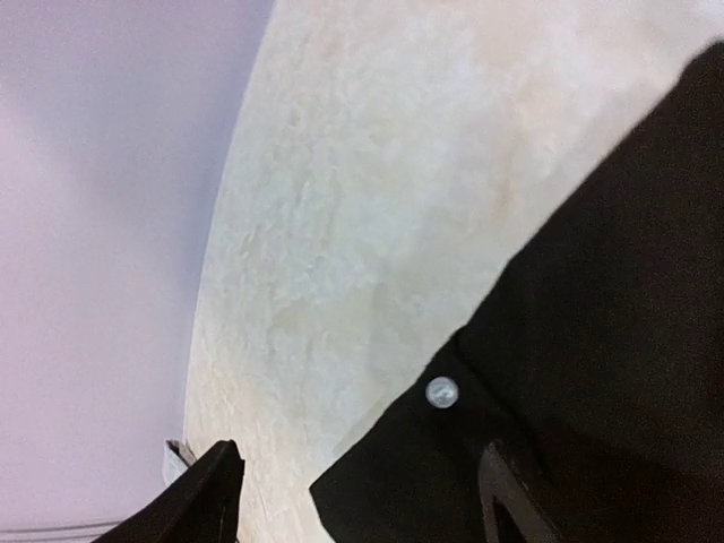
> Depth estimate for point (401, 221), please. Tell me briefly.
Seen from the camera, point (401, 221) lies at a depth of 0.223 m.
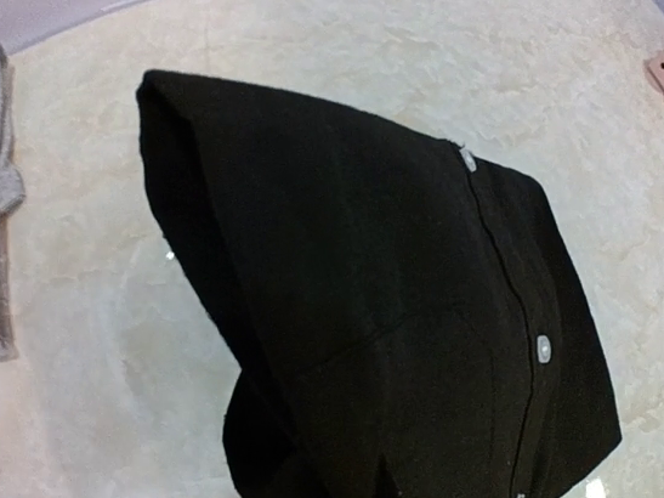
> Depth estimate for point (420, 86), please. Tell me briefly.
Seen from the camera, point (420, 86) lies at a depth of 0.309 m.
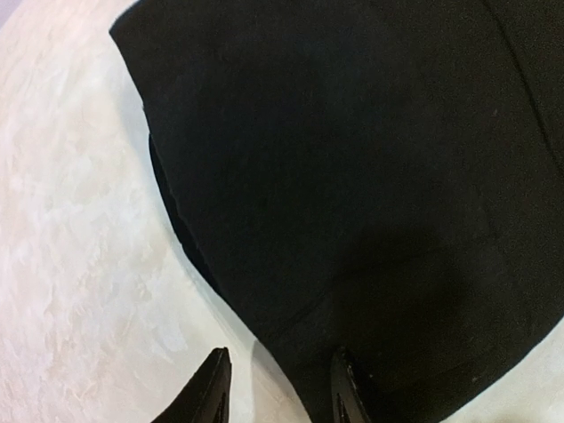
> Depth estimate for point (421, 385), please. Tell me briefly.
Seen from the camera, point (421, 385) lies at a depth of 0.098 m.
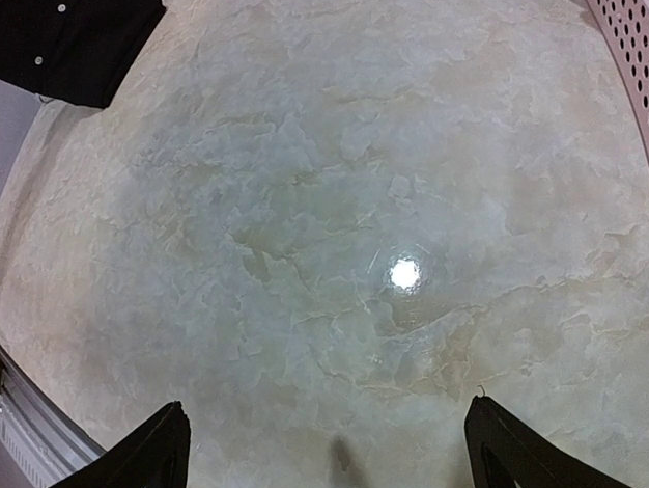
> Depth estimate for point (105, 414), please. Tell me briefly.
Seen from the camera, point (105, 414) lies at a depth of 0.255 m.
